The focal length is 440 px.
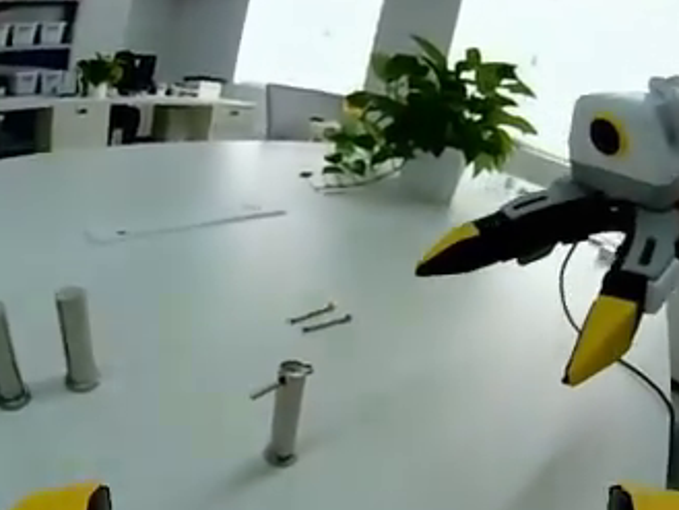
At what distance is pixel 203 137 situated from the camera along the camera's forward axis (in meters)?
3.23

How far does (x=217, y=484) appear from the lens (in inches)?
7.80

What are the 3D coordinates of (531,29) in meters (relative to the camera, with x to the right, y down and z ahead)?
(1.138, -1.399, 2.220)

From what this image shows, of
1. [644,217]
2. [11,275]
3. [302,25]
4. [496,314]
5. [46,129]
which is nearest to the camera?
[644,217]

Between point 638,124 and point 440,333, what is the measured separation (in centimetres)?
26.2

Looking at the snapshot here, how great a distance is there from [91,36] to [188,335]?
5498 millimetres

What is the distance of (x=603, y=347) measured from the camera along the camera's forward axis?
17.9 centimetres

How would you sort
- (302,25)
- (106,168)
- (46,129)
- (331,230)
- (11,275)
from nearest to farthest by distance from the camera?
(11,275), (331,230), (106,168), (46,129), (302,25)

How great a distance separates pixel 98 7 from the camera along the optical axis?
405.2cm

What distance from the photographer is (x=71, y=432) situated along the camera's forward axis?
0.659 ft

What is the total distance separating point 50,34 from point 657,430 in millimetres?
5618

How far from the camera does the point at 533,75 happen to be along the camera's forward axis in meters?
2.27

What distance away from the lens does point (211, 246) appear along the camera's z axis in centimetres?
48.6

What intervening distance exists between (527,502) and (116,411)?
256 millimetres

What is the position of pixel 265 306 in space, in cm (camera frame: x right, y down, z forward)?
(-6.6, 4.5, 38.4)

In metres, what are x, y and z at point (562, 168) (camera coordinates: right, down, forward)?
(1.251, -0.518, 2.217)

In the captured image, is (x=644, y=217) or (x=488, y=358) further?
(x=488, y=358)

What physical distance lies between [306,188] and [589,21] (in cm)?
227.8

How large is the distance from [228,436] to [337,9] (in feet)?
12.08

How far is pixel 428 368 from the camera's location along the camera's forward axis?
339 millimetres

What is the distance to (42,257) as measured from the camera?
385 mm

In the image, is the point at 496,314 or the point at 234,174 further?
the point at 234,174

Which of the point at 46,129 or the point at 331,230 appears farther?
the point at 46,129
